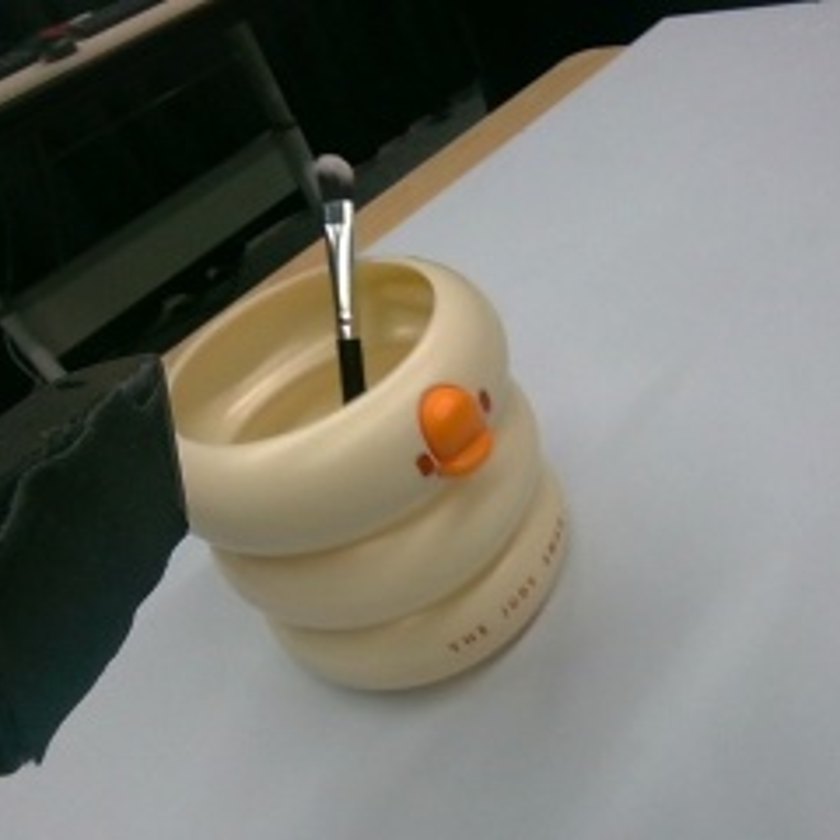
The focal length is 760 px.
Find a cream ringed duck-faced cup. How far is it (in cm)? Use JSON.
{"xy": [369, 509], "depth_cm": 17.5}
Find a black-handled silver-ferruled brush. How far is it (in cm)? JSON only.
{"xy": [341, 292], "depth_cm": 22.4}
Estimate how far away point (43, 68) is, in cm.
118.5
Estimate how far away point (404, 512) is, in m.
0.18
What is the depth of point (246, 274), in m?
2.12
